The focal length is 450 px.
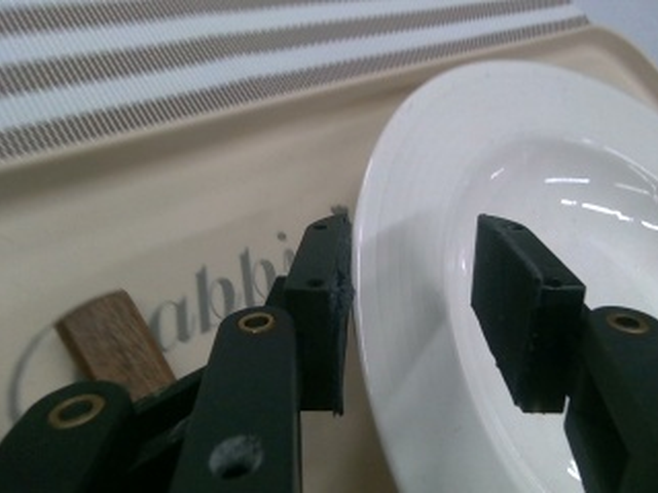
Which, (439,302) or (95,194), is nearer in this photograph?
(439,302)

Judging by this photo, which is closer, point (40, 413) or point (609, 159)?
point (40, 413)

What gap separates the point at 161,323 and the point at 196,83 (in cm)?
8.8

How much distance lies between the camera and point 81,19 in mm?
157

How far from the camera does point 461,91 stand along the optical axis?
15.1 centimetres

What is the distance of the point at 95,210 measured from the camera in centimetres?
12.7

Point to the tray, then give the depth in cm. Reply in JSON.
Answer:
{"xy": [87, 235], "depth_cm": 12.3}

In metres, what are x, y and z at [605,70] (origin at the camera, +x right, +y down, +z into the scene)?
(0.173, -0.110, 0.263)

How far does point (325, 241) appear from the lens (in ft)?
0.299

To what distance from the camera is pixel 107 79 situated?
150 millimetres

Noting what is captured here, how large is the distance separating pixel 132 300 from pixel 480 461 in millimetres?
88

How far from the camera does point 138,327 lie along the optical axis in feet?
0.354

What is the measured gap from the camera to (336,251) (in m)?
0.087

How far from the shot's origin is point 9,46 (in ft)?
0.473

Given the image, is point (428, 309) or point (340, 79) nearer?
point (428, 309)

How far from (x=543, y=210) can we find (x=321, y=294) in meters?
0.130

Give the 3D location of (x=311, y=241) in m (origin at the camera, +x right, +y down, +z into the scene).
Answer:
(-0.003, -0.001, 0.091)
